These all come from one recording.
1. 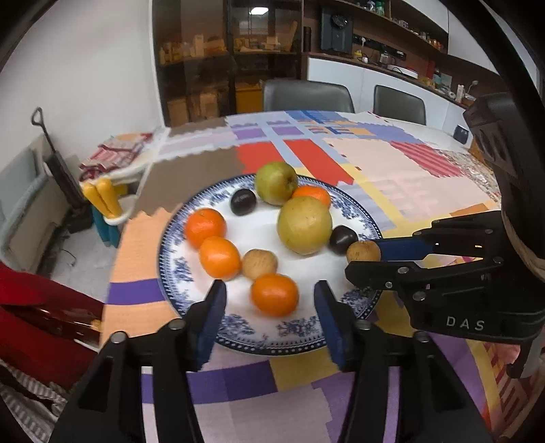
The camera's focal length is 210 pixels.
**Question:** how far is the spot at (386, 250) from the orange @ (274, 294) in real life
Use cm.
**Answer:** 9.4 centimeters

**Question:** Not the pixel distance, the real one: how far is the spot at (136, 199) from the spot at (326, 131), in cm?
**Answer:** 42.6 centimeters

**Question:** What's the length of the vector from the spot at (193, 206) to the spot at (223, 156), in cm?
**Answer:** 15.8 centimeters

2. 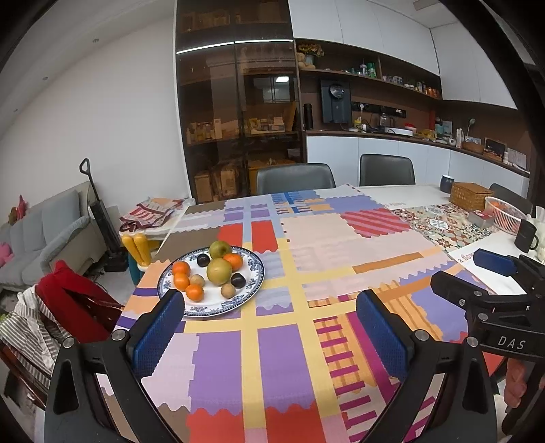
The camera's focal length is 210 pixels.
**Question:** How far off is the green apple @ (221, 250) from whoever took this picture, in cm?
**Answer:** 42.8 centimeters

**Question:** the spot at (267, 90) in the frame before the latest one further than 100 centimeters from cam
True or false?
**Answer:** false

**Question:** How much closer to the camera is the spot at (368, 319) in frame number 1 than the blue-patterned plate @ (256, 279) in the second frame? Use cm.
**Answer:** 23.2 centimeters

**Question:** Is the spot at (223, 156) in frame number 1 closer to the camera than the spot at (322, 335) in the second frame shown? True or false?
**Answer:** false

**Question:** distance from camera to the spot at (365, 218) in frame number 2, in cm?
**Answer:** 60.2 centimeters

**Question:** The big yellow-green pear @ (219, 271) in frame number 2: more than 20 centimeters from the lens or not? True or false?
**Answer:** true

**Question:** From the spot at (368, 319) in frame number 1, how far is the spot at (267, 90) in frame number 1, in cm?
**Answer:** 69.7 centimeters

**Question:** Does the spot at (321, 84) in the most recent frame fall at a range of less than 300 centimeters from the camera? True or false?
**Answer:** true

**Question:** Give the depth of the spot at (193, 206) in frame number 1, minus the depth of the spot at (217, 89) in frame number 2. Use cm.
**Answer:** -94.7 centimeters

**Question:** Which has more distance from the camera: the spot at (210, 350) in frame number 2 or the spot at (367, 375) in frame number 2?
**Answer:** the spot at (210, 350) in frame number 2

